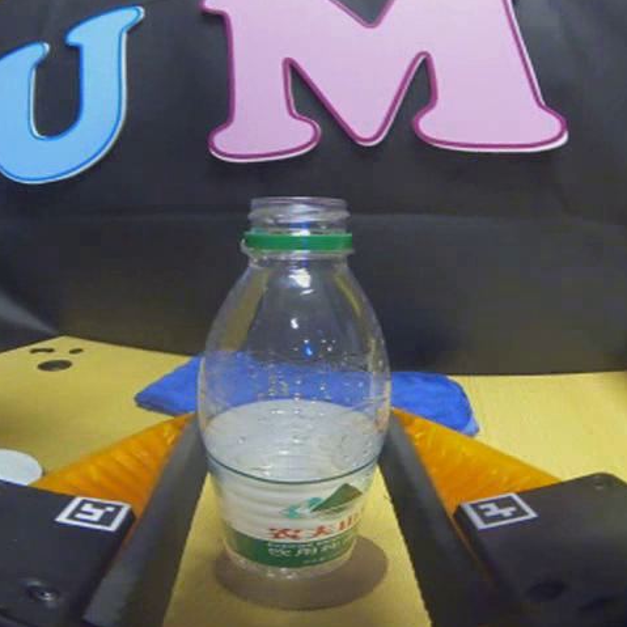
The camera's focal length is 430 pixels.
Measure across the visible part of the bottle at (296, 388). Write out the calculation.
Physical size ≈ 5.8 cm
Endpoints: (198, 388), (390, 388)
Apparent size = 390 - 198 = 192 px
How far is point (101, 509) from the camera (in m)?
0.08
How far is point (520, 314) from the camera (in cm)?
51.7
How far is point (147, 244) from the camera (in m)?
0.61
